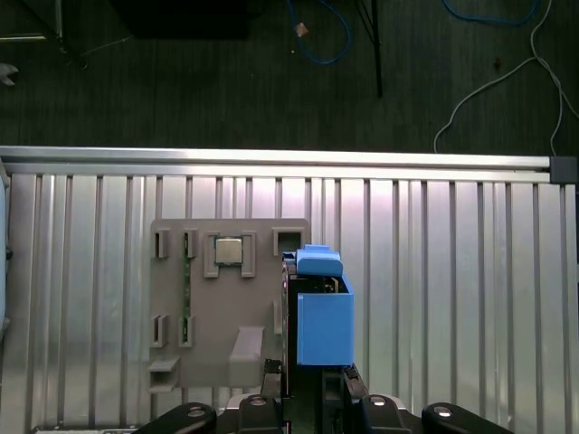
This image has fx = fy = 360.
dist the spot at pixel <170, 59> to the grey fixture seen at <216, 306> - 114.3 cm
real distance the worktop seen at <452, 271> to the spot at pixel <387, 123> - 95.1 cm
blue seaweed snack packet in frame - False
